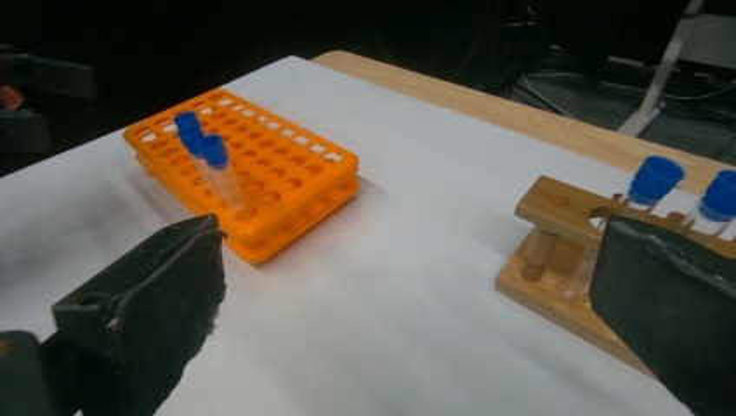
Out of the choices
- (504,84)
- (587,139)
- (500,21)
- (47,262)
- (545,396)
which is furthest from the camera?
(504,84)

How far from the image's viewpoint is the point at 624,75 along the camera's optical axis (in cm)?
177.6

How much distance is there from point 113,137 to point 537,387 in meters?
0.545

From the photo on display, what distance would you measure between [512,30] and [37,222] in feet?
5.732

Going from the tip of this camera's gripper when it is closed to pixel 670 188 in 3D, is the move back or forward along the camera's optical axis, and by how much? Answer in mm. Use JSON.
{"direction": "forward", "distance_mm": 55}

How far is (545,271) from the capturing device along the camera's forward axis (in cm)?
26.3

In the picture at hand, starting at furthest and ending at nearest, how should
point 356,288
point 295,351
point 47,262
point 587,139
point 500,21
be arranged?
point 500,21 → point 587,139 → point 47,262 → point 356,288 → point 295,351

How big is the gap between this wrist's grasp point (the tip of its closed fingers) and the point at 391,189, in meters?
0.254

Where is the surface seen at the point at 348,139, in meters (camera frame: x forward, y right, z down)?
(0.436, -0.022, -0.078)

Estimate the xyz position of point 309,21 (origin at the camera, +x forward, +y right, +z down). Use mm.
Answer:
(1444, -221, -715)

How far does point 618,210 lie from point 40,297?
1.380 ft

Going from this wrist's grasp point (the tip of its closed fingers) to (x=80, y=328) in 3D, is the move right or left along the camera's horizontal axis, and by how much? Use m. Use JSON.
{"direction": "left", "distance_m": 0.050}

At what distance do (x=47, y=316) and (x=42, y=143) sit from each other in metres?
0.151

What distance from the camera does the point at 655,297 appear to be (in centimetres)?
7.1

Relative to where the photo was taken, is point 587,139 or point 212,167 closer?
point 212,167

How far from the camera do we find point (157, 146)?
0.375m

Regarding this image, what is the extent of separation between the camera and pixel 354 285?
287 mm

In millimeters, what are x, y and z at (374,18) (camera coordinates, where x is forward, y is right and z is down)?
(1542, 28, -778)

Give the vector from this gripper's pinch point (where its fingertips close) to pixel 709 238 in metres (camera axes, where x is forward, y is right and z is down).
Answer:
(0.061, 0.150, 0.008)

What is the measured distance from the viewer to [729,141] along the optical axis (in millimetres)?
1343

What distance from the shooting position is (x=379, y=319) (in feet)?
0.864

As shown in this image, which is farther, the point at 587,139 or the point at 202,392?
the point at 587,139

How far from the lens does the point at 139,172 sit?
16.68 inches

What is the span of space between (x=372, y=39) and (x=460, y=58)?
37.6 centimetres

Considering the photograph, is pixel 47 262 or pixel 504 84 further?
pixel 504 84

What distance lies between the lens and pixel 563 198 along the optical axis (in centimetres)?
21.4

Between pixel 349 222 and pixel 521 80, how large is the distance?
5.863 ft
